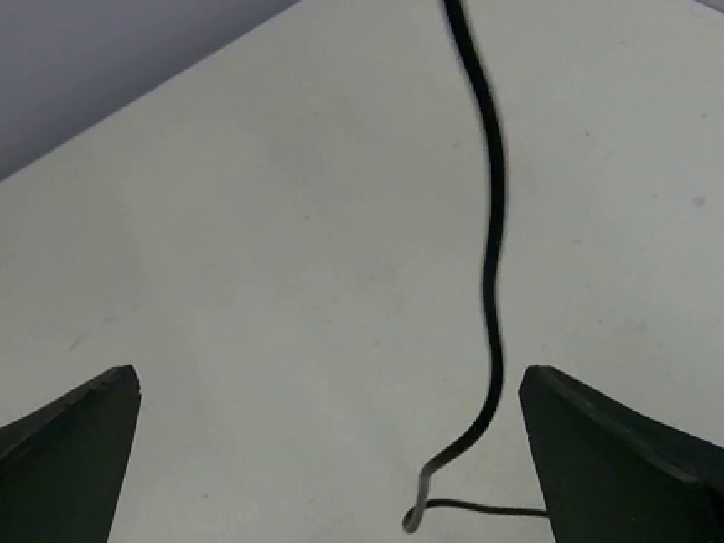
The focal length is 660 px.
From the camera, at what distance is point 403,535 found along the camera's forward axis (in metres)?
0.37

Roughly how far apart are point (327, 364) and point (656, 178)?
0.26 m

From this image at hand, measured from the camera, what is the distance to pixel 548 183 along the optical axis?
0.48m

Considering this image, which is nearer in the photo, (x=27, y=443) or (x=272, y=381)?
(x=27, y=443)

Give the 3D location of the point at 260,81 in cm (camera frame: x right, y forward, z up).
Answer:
(-10.0, 64.2, 18.7)

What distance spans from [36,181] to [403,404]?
45.4cm

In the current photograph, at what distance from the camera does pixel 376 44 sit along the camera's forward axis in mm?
628

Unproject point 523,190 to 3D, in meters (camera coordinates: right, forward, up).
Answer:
(0.118, 0.484, 0.059)

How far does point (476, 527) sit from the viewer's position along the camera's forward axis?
0.36m

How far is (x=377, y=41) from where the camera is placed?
0.63 meters

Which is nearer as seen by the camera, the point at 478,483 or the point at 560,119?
the point at 478,483

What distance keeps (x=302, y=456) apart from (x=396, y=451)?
59 millimetres

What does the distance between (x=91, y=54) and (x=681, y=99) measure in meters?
0.56

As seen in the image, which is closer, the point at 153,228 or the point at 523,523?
the point at 523,523

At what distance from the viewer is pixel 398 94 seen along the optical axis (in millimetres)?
579

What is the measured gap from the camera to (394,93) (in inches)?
22.89

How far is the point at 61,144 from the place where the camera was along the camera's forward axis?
0.67 metres
